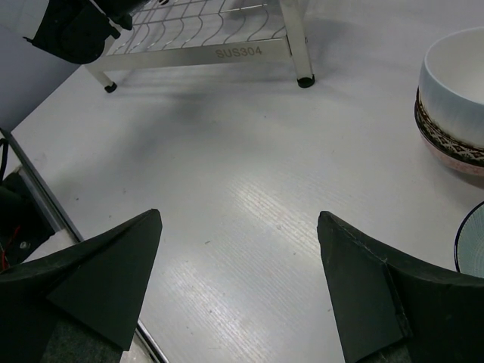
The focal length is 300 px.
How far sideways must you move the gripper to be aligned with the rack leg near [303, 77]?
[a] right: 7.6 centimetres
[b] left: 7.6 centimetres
[a] right: 7.6 centimetres
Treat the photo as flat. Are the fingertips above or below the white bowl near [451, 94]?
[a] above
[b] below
[b] below
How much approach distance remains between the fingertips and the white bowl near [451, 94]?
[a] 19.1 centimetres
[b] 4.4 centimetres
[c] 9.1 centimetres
[c] 9.1 centimetres
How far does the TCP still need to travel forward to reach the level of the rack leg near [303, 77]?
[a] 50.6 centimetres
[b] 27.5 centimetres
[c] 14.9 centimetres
[b] 27.5 centimetres
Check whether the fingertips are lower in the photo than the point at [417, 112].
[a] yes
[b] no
[a] yes
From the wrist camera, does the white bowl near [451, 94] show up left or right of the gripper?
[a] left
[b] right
[b] right
